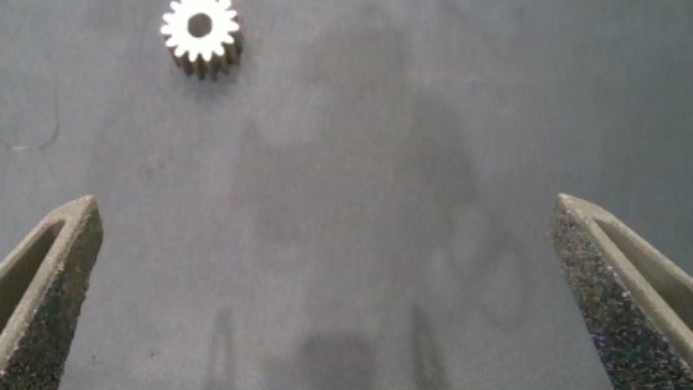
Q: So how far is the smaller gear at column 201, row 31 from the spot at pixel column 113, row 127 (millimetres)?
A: approximately 75 millimetres
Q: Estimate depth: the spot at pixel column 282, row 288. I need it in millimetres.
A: approximately 317 millimetres
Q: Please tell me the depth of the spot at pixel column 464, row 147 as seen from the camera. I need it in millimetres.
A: approximately 341 millimetres
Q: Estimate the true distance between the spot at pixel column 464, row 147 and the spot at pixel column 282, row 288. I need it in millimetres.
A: approximately 130 millimetres
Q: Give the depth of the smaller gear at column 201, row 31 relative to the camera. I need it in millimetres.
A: approximately 329 millimetres
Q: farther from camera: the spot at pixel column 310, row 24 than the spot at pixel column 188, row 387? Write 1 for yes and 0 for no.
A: 1
